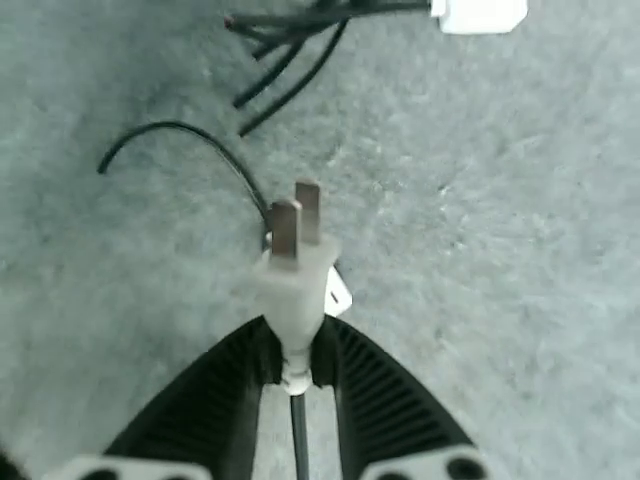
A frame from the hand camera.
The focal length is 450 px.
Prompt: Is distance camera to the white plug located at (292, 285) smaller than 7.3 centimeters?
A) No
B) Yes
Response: A) No

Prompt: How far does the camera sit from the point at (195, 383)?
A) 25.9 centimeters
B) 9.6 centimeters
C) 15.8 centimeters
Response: B) 9.6 centimeters

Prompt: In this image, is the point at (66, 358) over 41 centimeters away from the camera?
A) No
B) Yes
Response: A) No

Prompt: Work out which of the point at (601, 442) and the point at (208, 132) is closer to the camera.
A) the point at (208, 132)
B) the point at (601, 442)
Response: A) the point at (208, 132)

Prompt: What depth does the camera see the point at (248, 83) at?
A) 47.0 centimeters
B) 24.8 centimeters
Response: B) 24.8 centimeters

